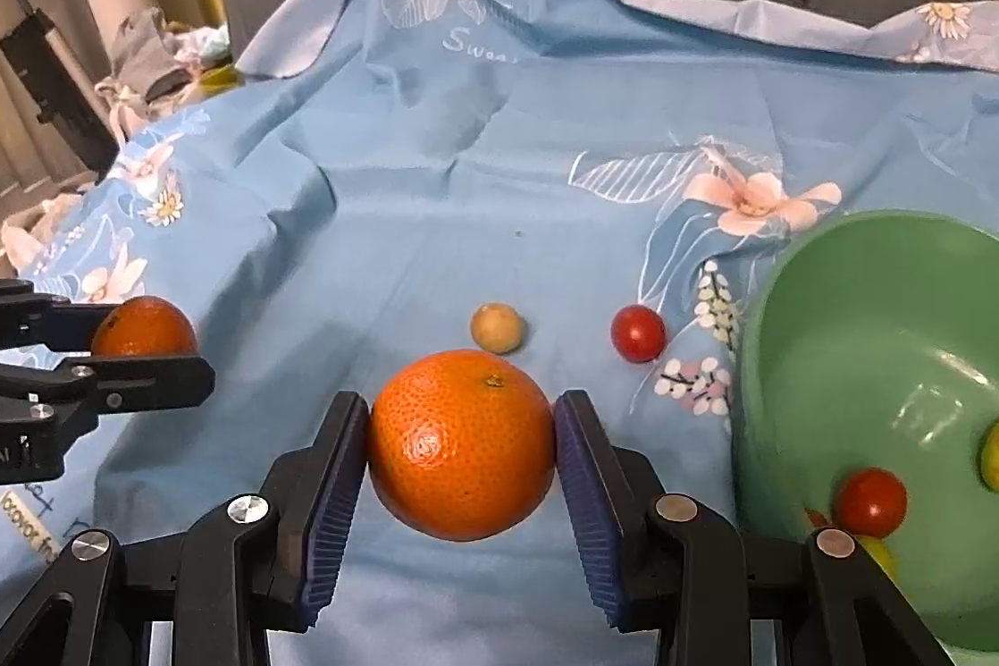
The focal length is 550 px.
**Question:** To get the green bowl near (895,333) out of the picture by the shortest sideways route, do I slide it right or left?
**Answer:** right

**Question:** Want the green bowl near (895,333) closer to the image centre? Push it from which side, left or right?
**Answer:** right

